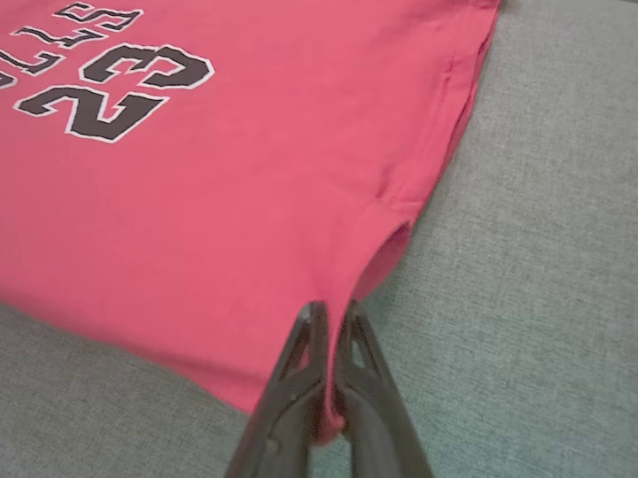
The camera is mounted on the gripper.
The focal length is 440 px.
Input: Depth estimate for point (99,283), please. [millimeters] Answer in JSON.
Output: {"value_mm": 165}
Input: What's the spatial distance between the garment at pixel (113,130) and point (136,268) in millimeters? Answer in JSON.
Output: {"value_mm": 91}
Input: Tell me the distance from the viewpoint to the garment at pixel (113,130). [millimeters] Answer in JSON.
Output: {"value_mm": 223}
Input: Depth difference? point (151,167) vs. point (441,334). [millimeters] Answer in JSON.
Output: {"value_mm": 39}
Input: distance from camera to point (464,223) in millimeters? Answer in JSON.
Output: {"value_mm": 191}
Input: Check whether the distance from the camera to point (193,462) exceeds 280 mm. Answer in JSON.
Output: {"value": false}
